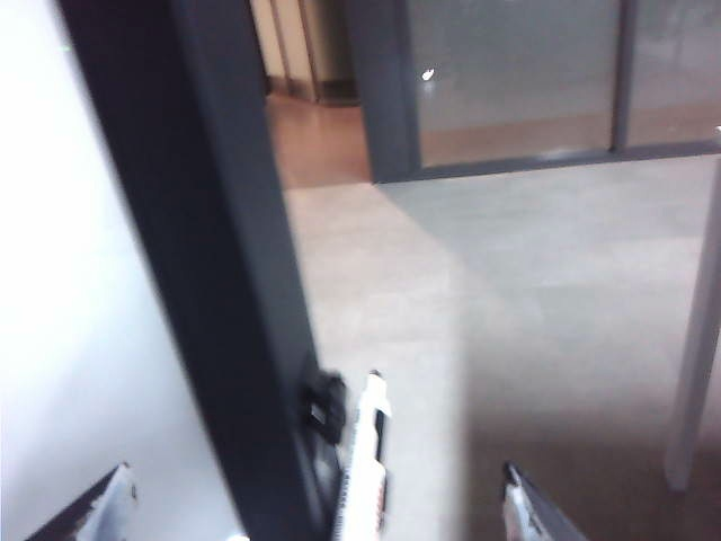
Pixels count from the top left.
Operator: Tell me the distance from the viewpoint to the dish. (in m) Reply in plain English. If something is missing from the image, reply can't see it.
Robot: can't see it
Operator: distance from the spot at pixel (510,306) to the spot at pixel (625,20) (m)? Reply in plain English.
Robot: Straight-line distance, the spot at pixel (510,306) to the spot at pixel (625,20): 1.73 meters.
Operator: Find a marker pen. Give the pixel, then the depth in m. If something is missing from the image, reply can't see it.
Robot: (366,463), 0.21 meters
